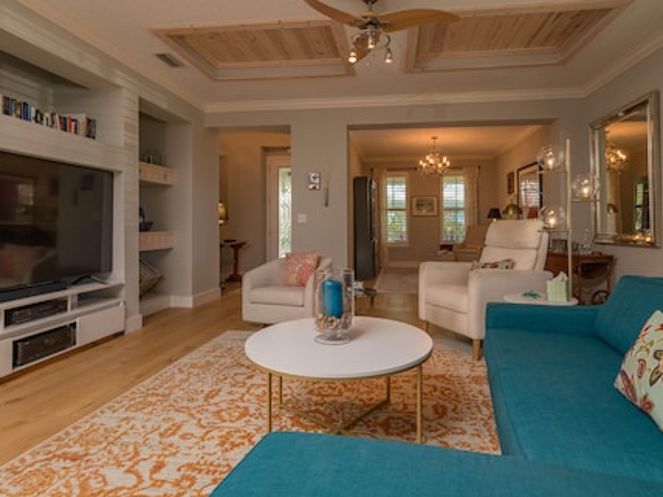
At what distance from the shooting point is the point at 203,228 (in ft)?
16.4

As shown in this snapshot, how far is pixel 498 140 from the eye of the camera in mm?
6823

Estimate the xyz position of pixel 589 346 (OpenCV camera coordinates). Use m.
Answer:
(1.18, 0.44, 1.78)

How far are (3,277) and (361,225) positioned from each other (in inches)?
176

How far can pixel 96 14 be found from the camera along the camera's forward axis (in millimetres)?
2887

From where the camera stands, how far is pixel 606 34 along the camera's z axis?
295cm

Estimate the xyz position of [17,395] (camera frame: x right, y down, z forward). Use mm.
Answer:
(-1761, 820, 2421)

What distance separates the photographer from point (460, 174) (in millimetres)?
8394

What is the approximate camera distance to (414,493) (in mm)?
811

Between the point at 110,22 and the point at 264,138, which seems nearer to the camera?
the point at 110,22

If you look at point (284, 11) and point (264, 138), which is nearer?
point (284, 11)

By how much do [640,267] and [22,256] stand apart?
15.6ft

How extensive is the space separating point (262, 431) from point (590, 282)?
3.61 m

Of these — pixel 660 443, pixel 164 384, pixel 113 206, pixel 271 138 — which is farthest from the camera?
pixel 271 138

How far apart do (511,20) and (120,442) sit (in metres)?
3.63

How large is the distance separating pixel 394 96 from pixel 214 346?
3247 mm

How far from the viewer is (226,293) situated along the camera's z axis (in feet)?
18.9

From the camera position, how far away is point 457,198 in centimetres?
847

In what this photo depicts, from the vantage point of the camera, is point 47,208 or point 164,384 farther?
point 47,208

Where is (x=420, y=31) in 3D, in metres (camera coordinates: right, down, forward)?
(0.72, -1.73, 3.03)

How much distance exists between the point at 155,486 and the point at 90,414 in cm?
83

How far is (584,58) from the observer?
3364mm

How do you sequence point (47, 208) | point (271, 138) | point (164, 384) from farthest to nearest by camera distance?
point (271, 138), point (47, 208), point (164, 384)
